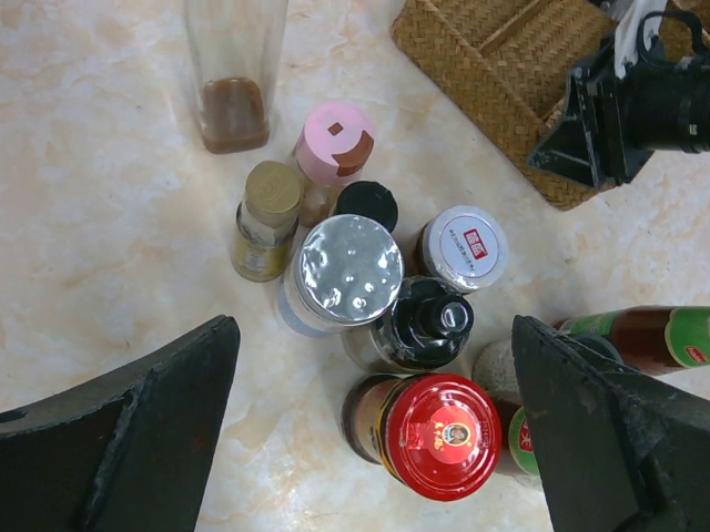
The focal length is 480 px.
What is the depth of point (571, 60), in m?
0.524
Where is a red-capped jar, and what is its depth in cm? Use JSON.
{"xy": [440, 436], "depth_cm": 25.4}
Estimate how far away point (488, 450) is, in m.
0.260
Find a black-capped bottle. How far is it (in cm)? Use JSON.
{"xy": [428, 321], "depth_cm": 27.6}
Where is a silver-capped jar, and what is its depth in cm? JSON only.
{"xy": [347, 272], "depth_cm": 24.6}
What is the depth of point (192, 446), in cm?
11.2
